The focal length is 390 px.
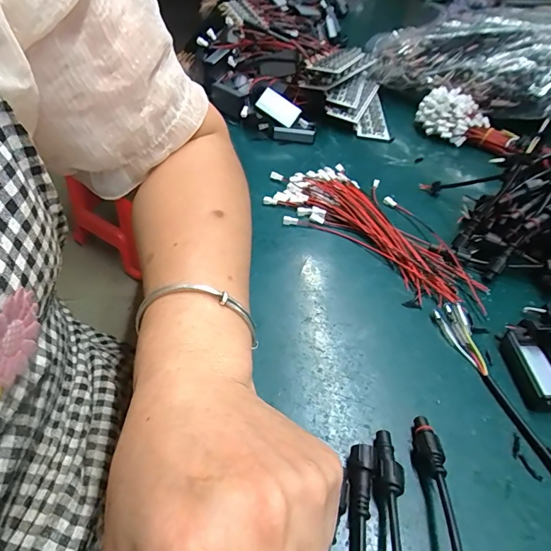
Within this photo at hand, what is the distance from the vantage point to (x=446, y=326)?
27.1cm

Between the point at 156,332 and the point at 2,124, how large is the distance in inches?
4.21

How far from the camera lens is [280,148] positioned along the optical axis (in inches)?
18.60

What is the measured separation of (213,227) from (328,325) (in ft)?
0.345

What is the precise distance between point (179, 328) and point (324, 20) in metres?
0.778

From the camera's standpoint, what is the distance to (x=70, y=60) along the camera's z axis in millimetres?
188

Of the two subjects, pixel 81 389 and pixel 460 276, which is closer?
pixel 81 389

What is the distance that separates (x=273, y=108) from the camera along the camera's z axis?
469mm

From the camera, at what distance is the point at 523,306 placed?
0.288 m

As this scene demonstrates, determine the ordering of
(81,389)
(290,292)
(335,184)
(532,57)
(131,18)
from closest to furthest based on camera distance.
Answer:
(131,18) < (81,389) < (290,292) < (335,184) < (532,57)

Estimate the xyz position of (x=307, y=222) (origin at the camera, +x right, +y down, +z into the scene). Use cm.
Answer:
(2.9, -4.9, 35.9)

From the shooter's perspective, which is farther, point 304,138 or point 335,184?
point 304,138

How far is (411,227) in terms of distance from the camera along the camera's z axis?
368 mm

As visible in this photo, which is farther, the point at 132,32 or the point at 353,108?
the point at 353,108

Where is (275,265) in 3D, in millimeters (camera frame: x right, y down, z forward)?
(0, -8, 318)

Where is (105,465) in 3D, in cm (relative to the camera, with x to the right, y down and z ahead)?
(-9.7, 10.9, 22.6)

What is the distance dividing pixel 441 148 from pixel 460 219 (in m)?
0.173

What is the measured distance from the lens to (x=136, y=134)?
23.1cm

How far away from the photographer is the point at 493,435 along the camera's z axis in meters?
0.219

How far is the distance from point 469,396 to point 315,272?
0.451 ft

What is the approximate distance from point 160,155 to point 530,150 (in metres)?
0.280

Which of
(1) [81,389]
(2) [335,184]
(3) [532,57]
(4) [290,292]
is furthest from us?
(3) [532,57]

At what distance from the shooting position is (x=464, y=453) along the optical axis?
0.697 feet
